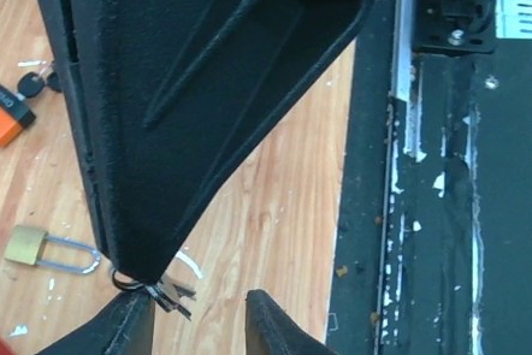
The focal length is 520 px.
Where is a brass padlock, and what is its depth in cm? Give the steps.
Pixel: (30, 237)
Edge pixels: (9, 240), (100, 261)
Span in pixels = √((100 − 9)² + (261 − 240)²) = 93 px
True span ≈ 7.4 cm
Depth = focal length × true span / span in pixels = 520 × 7.4 / 93 = 41.4 cm
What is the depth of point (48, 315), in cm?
39.5
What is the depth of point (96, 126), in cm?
10.2
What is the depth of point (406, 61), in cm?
45.7
